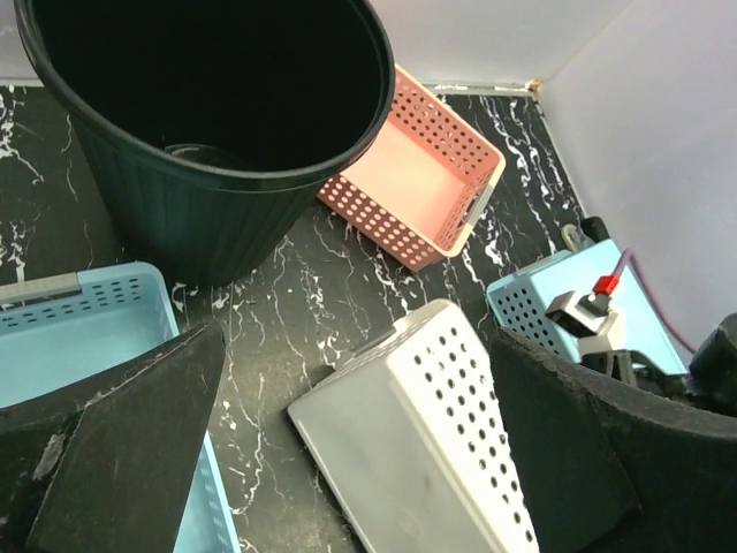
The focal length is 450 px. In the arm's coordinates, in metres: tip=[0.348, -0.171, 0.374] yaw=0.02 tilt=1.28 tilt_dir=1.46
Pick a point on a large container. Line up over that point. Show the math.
Large container: pixel (215, 110)
Where the gripper would land: (216, 420)
Gap right in the picture: about -0.049 m
Gap up in the picture: about 0.313 m
Picture right, in the arm's axes = (cos(yaw), sin(yaw)) = (cos(0.02), sin(0.02)) = (1.000, 0.020)
Picture up, in the arm's axes = (-sin(yaw), cos(yaw)) = (-0.020, 1.000)
Move = gap right * picture right + gap up * picture up = -0.049 * (1.000, 0.020) + 0.313 * (-0.020, 1.000) = (-0.055, 0.312) m
Target = tip + move = (0.348, -0.171) + (-0.055, 0.312) = (0.293, 0.141) m
Length of the move = sqrt((-0.055)^2 + 0.312^2) = 0.317 m
Already lined up (within 0.02 m)? 0.317 >= 0.02, so no
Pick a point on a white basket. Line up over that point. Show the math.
White basket: pixel (403, 429)
Where the gripper would land: (216, 420)
Gap right in the picture: about 0.117 m
Gap up in the picture: about -0.015 m
Picture right, in the arm's axes = (cos(yaw), sin(yaw)) = (cos(0.02), sin(0.02)) = (1.000, 0.020)
Picture up, in the arm's axes = (-sin(yaw), cos(yaw)) = (-0.020, 1.000)
Move = gap right * picture right + gap up * picture up = 0.117 * (1.000, 0.020) + (-0.015) * (-0.020, 1.000) = (0.117, -0.013) m
Target = tip + move = (0.348, -0.171) + (0.117, -0.013) = (0.465, -0.184) m
Length of the move = sqrt(0.117^2 + (-0.013)^2) = 0.118 m
Already lined up (within 0.02 m)? 0.118 >= 0.02, so no
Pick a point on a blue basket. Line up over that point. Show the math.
Blue basket: pixel (113, 316)
Where the gripper would land: (216, 420)
Gap right in the picture: about -0.112 m
Gap up in the picture: about 0.095 m
Picture right, in the arm's axes = (cos(yaw), sin(yaw)) = (cos(0.02), sin(0.02)) = (1.000, 0.020)
Picture up, in the arm's axes = (-sin(yaw), cos(yaw)) = (-0.020, 1.000)
Move = gap right * picture right + gap up * picture up = -0.112 * (1.000, 0.020) + 0.095 * (-0.020, 1.000) = (-0.114, 0.093) m
Target = tip + move = (0.348, -0.171) + (-0.114, 0.093) = (0.234, -0.078) m
Length of the move = sqrt((-0.114)^2 + 0.093^2) = 0.147 m
Already lined up (within 0.02 m)? 0.147 >= 0.02, so no
